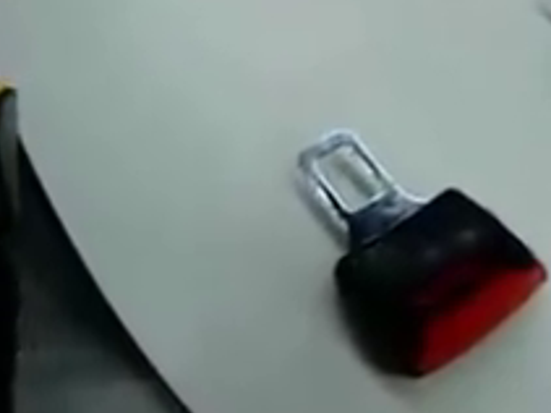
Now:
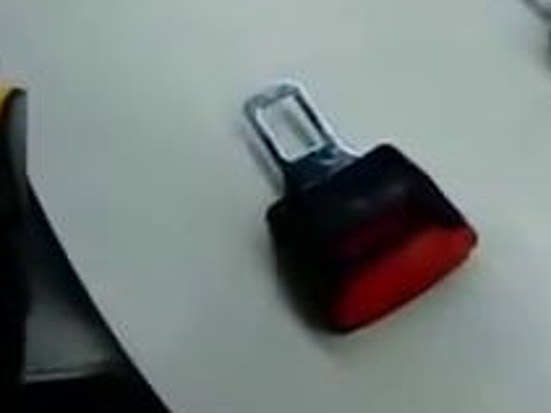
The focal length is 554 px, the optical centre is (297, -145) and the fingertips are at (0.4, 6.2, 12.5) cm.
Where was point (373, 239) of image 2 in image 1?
[445, 288]
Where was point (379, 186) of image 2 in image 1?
[450, 234]
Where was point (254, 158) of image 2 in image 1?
[314, 212]
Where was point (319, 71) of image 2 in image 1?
[366, 116]
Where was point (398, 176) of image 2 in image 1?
[468, 222]
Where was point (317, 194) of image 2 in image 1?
[382, 245]
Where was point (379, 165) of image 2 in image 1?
[447, 212]
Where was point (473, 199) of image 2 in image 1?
[534, 235]
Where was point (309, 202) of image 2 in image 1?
[374, 254]
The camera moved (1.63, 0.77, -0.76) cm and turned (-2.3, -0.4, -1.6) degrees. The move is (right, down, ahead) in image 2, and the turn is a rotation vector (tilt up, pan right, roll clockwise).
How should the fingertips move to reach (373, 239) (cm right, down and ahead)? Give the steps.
In image 1: (445, 288)
Lens distortion: too large to triangulate
Depth ≈ 11.8 cm
Right of the camera ≈ 2.0 cm
Down from the camera ≈ 10.0 cm
Offset = (right, down, depth) - fingertips = (2.0, 10.0, 11.8) - (0.4, 6.2, 12.5) = (1.6, 3.8, -0.7) cm
Between the fingers? no
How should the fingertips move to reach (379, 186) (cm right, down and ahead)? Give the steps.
In image 1: (450, 234)
Lens distortion: too large to triangulate
Depth ≈ 13.3 cm
Right of the camera ≈ 2.3 cm
Down from the camera ≈ 9.2 cm
Offset = (right, down, depth) - fingertips = (2.3, 9.2, 13.3) - (0.4, 6.2, 12.5) = (1.9, 3.0, 0.8) cm
Between the fingers? no
